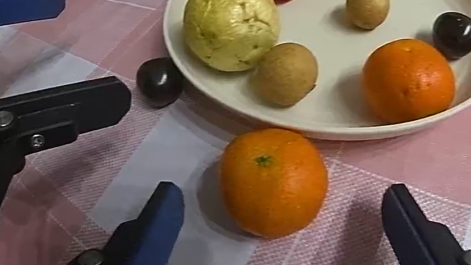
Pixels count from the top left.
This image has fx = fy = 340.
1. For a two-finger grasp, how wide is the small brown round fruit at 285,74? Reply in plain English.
1.2in
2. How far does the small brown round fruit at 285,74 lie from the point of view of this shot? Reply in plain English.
It's roughly 5.6in from the lens.
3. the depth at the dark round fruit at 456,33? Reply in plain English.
It's roughly 6.1in from the lens.
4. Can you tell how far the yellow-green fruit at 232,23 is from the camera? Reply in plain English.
5.7in, roughly.
